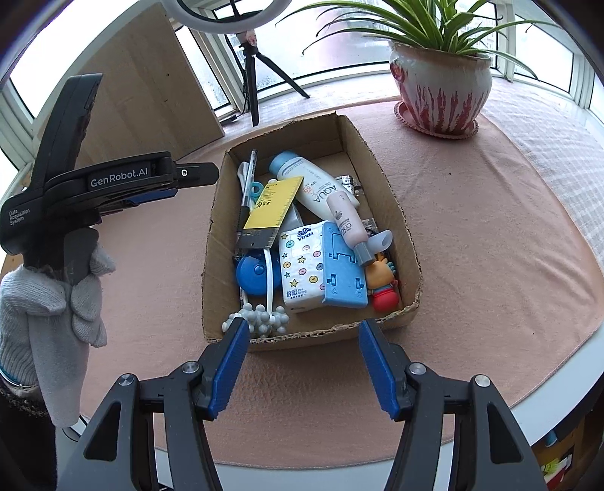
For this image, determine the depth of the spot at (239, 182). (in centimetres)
30.2 cm.
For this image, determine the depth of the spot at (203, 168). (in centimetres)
16.0 cm.
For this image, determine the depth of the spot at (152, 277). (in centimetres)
30.7 cm.
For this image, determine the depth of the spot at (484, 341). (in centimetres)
15.5 cm.
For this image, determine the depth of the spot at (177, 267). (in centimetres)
29.7 cm.
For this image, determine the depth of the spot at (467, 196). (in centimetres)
22.3 cm.
